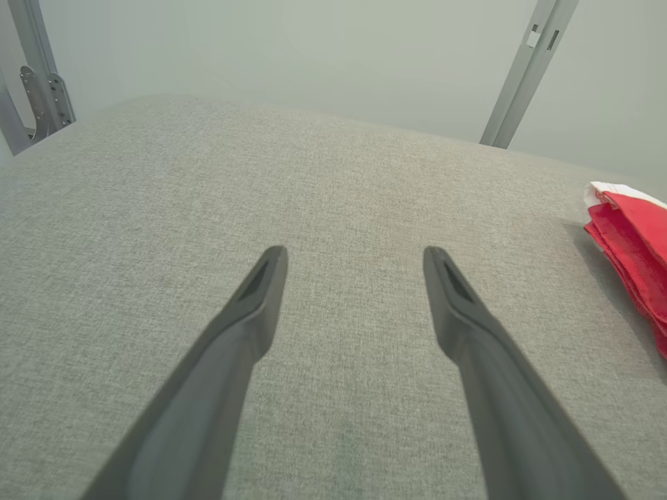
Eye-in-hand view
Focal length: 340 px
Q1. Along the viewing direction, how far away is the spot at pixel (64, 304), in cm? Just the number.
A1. 17.4

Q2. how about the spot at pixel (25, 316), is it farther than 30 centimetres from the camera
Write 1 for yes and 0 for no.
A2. 0

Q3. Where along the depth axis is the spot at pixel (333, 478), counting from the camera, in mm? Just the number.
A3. 141

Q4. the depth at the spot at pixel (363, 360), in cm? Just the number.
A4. 17.5

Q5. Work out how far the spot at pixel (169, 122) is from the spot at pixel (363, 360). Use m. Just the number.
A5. 0.293

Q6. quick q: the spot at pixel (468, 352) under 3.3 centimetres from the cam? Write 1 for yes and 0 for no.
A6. 0

